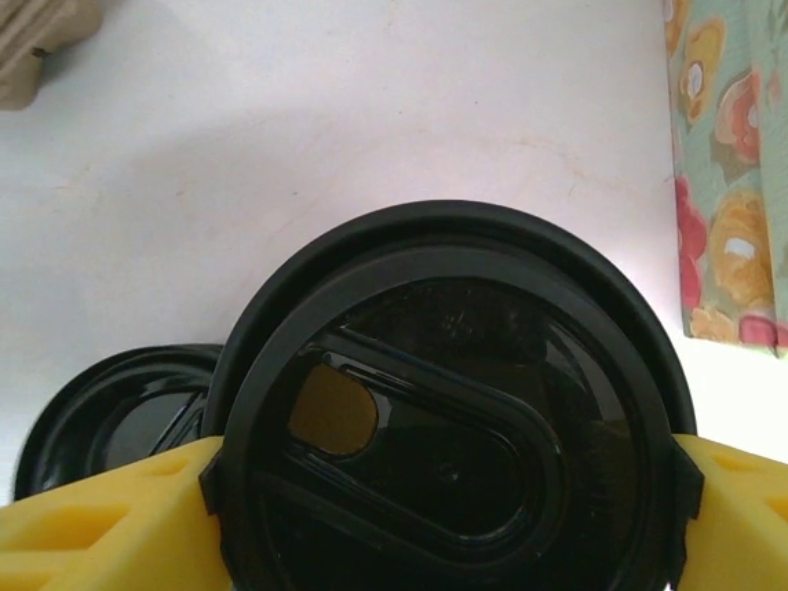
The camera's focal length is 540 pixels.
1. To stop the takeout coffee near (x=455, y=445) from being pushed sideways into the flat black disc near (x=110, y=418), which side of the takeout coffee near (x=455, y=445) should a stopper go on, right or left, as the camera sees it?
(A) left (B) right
A
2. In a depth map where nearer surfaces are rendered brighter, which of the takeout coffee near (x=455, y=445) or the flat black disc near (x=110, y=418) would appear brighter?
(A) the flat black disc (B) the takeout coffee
B
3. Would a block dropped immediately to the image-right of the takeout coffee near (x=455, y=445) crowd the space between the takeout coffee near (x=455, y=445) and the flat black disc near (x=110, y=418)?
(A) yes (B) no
B
